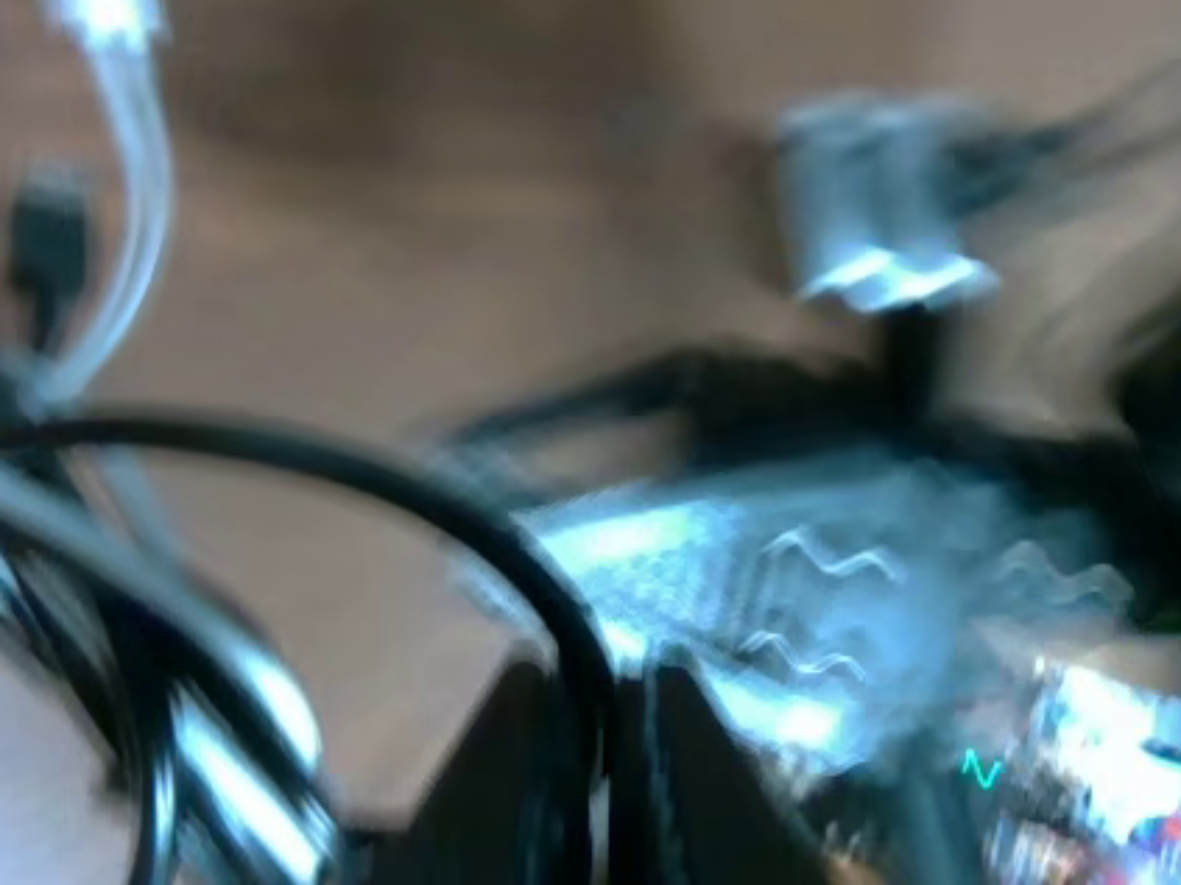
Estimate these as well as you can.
### From where this photo was taken, how far away is the black plug at (48, 213)? I need it in metres. Leave out the unit.
0.230

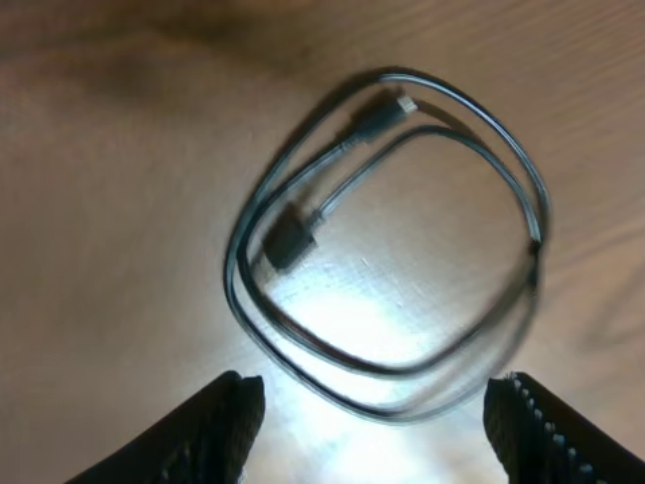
### From where this photo was taken, how far away is the small black plug at (288, 241)? I need it in metres. Leave out the unit.
0.200

